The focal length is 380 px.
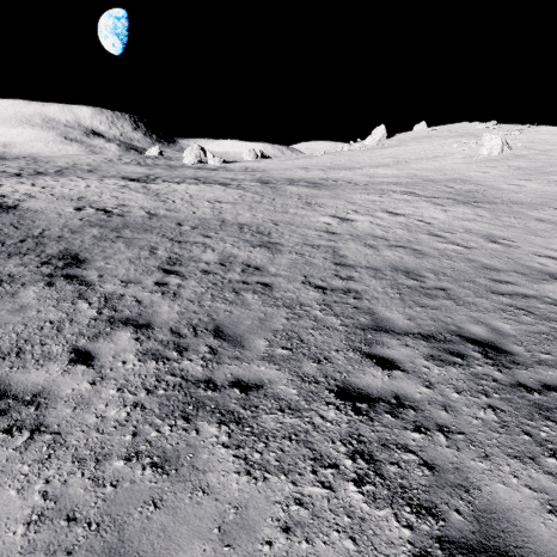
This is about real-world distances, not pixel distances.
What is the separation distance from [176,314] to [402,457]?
4557mm

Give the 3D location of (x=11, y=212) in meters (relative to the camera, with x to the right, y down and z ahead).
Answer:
(-10.28, -2.53, 16.32)

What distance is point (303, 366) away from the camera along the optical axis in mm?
5187

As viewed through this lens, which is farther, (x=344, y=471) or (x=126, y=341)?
(x=126, y=341)

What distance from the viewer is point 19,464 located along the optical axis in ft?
11.6

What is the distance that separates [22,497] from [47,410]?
120 cm

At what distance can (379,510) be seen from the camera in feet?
9.72

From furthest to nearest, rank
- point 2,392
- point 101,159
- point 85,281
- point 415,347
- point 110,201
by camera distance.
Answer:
point 101,159, point 110,201, point 85,281, point 415,347, point 2,392

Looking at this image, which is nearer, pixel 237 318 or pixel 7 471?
pixel 7 471

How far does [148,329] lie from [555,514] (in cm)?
561

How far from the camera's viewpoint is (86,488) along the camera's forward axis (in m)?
3.27

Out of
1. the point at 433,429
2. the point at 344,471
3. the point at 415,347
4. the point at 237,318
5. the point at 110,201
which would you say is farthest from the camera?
the point at 110,201

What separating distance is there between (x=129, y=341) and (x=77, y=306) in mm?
1870

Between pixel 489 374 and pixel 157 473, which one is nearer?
pixel 157 473

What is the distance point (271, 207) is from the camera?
19531 millimetres

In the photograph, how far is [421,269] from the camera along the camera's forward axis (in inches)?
397

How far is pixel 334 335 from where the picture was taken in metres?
6.15

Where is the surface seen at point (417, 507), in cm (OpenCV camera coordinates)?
(116, 190, 298)

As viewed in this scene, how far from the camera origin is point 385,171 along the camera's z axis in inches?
1576

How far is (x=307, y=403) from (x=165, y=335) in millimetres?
2716

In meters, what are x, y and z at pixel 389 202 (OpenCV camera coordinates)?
(6.37, -4.31, 21.45)

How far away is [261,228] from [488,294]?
8.63 meters

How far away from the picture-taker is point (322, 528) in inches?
111
